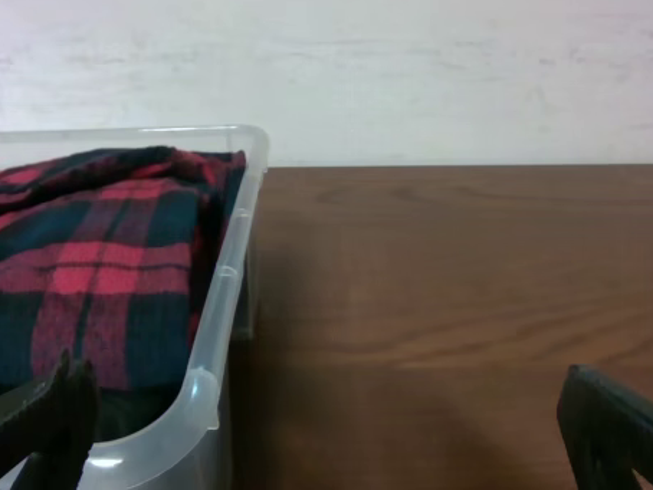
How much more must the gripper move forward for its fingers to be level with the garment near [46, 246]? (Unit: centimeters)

8.5 centimeters

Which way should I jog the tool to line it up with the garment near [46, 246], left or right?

Left

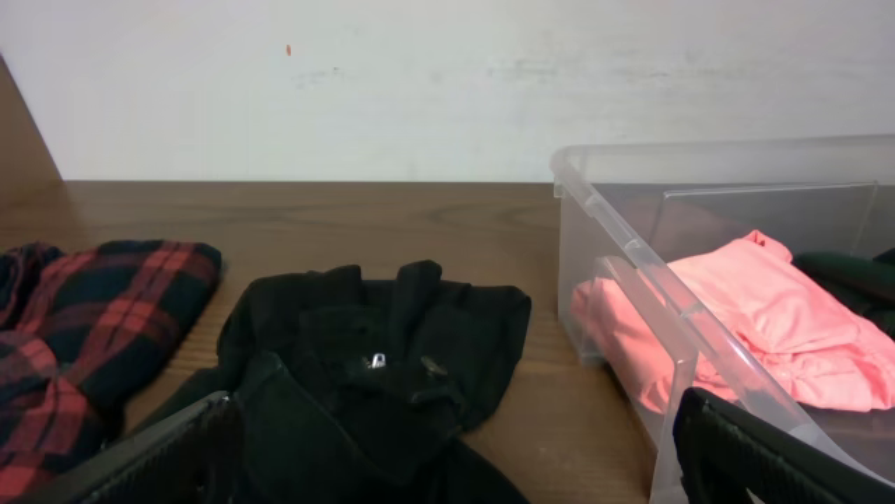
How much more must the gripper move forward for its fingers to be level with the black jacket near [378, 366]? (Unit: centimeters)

12.2 centimeters

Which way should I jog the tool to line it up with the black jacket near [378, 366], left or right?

Left

